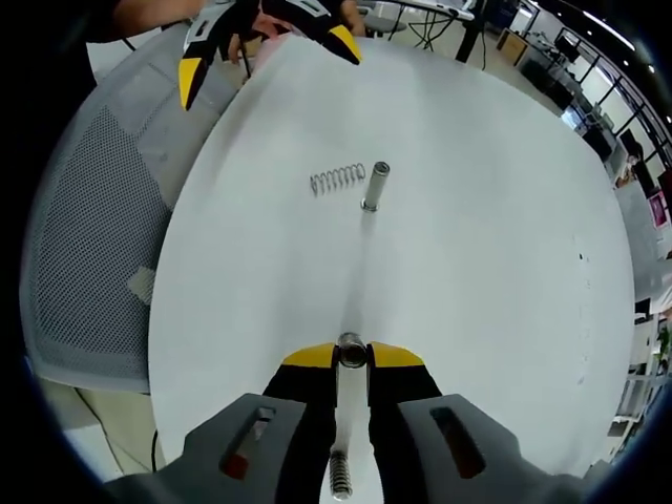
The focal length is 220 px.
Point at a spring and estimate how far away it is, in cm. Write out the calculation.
Location: (330, 181)
Edge pixels: (310, 186), (364, 171)
Apparent size = sqrt((364 - 310)^2 + (186 - 171)^2) = 56 px
Physical size: about 5.5 cm
Distance from the camera = focal length * physical size / apparent size = 220 * 5.5 / 56 = 21.6 cm
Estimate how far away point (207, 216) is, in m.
0.19
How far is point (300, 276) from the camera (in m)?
0.18
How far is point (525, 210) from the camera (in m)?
0.22
